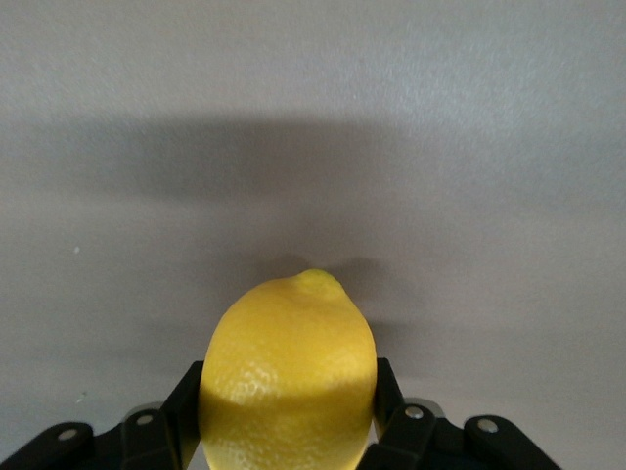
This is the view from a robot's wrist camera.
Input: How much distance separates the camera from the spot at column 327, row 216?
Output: 16.1 cm
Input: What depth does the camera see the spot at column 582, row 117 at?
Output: 14.2 cm
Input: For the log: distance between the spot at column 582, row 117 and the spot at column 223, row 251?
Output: 15.3 cm
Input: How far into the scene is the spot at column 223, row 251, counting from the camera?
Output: 16.9 cm
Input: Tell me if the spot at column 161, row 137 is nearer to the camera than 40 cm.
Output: yep
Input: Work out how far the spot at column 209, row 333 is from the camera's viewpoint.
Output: 18.2 cm
